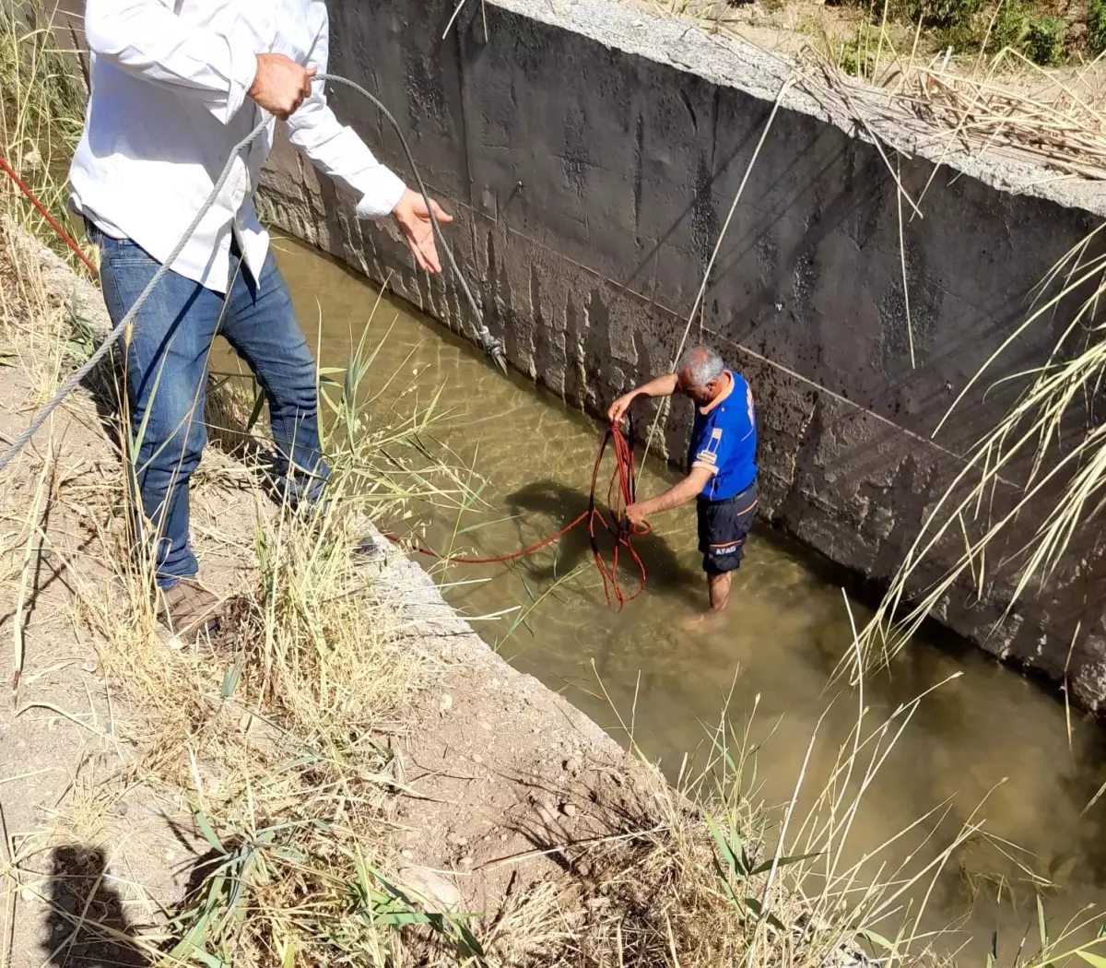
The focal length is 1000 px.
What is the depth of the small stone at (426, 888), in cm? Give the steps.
Edges: (399, 870), (461, 907)
Actual span ≈ 16.3 cm
Span in pixels = √((461 − 399)² + (907 − 870)²) = 72 px
Distance from the camera = focal length × actual span / span in pixels = 1000 × 16.3 / 72 = 226.4 cm
